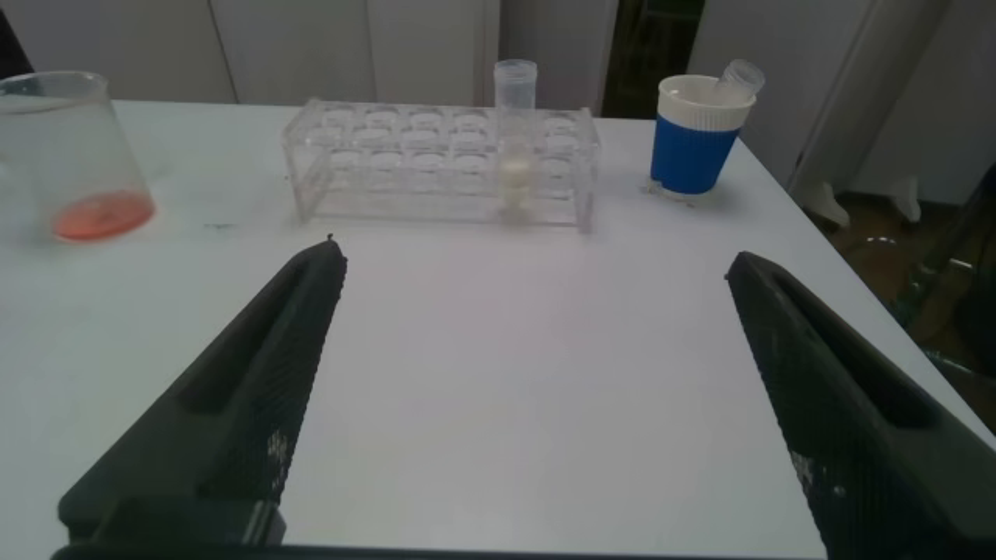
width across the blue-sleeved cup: 65 mm
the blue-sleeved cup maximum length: 105 mm
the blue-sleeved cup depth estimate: 405 mm
